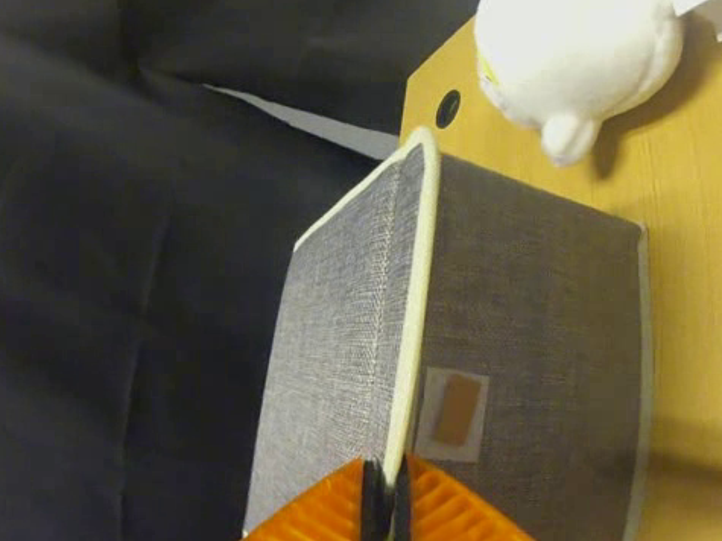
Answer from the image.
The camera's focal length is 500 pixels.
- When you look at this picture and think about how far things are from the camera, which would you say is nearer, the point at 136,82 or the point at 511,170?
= point at 511,170
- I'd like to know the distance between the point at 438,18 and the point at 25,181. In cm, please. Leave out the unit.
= 87.5
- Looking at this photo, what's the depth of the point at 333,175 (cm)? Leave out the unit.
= 108.7
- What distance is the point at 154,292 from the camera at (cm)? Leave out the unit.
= 92.2
